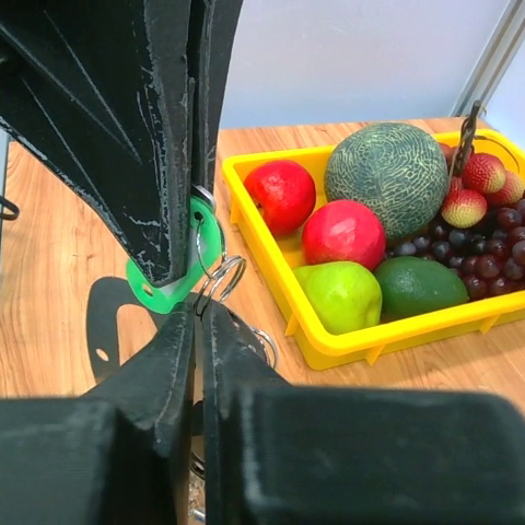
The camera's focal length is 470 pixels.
To put the green key tag at (160, 300) on the opposite side of the melon at (385, 168) in the camera's view, should it be moved left or right?
right

In the camera image, which one lacks the other on its right side: the green key tag at (160, 300) or the melon at (385, 168)?
the melon

Which of the green key tag at (160, 300) or the melon at (385, 168) would a ball rolled straight from the camera at constant speed hit first, if aimed at each in turn?
the green key tag

If a depth map placed the melon at (385, 168) at the distance where the green key tag at (160, 300) really is, would the mapped distance for the melon at (385, 168) be too high or too low?
too low

